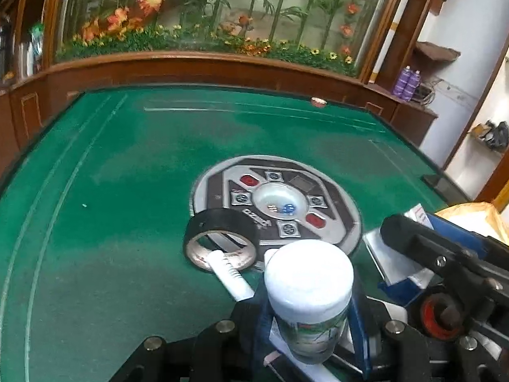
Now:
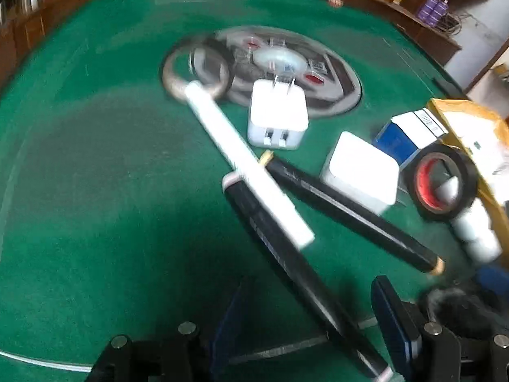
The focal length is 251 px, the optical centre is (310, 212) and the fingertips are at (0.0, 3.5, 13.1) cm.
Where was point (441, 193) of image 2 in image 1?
[444, 318]
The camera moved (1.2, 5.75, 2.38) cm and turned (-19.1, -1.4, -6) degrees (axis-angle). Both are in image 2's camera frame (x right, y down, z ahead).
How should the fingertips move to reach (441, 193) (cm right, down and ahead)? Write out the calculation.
Same point in image 1: (444, 318)
Lens distortion: too large to triangulate
Depth by eye ≈ 19.0 cm
Right of the camera ≈ 11.1 cm
Down from the camera ≈ -1.6 cm
From the fingertips = (right, down, depth) − fingertips = (11.1, -1.6, 19.0) − (0.0, 3.5, 13.1) = (11.1, -5.1, 5.9) cm
Would the fingertips close on that exact spot? no
